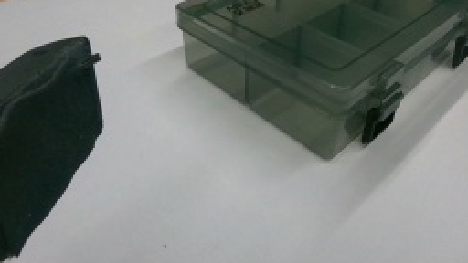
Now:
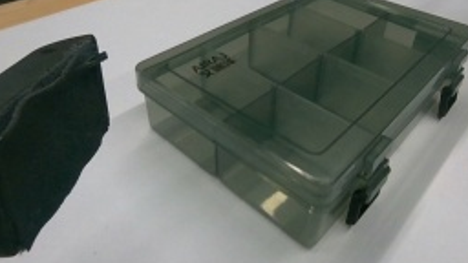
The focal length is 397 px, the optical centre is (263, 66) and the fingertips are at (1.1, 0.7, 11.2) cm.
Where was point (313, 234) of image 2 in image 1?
[330, 145]
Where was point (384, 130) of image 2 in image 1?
[397, 56]
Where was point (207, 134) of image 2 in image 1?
[239, 59]
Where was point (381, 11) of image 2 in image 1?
out of view
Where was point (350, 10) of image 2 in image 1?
out of view
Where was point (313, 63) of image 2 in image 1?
[336, 9]
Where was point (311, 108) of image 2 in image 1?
[333, 41]
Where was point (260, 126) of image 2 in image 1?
[287, 50]
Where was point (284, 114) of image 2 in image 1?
[308, 44]
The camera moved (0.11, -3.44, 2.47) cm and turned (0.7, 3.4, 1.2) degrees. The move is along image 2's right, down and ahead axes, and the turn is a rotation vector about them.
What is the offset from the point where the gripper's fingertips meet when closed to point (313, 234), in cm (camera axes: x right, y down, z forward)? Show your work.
Match in image 1: (330, 145)
Lens distortion: small
Without the rotation = (330, 145) rotated by (-0.7, -3.4, -1.2) degrees = (308, 148)
Disparity in y = 148 − 234 = -86 px
Pixels from centre = 148 − 66 = 82 px
Depth = (focal length × move down − pixels from centre × move ahead) / disparity = (397 × (-3.44) − 82 × 2.47) / (-86) = (-1365.68 − 202.54) / (-86) = -1568.22 / (-86) = 18.2 cm
Right of the camera = (x − centre x) × depth / focal length = (313 − 263) × 18.2 / 397 = 2.3 cm
Down from the camera = (y − centre y) × depth / focal length = (234 − 66) × 18.2 / 397 = 7.7 cm
From the fingertips = (right, down, depth) − fingertips = (2.3, 7.7, 18.2) − (1.1, 0.7, 11.2) = (1.2, 7.0, 7.0) cm
Would closing now pinch that exact spot? no
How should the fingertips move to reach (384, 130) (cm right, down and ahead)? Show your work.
Match in image 1: (397, 56)
Lens distortion: small
Without the rotation = (397, 56) rotated by (-0.7, -3.4, -1.2) degrees = (371, 58)
Disparity in y = 58 − 130 = -72 px
Pixels from centre = 58 − 66 = -8 px
Depth = (focal length × move down − pixels from centre × move ahead) / disparity = (397 × (-3.44) − (-8) × 2.47) / (-72) = (-1365.68 − (-19.76)) / (-72) = -1345.92 / (-72) = 18.7 cm
Right of the camera = (x − centre x) × depth / focal length = (384 − 263) × 18.7 / 397 = 5.7 cm
Down from the camera = (y − centre y) × depth / focal length = (130 − 66) × 18.7 / 397 = 3.0 cm
From the fingertips = (right, down, depth) − fingertips = (5.7, 3.0, 18.7) − (1.1, 0.7, 11.2) = (4.6, 2.3, 7.5) cm
Would closing now pinch that exact spot? no
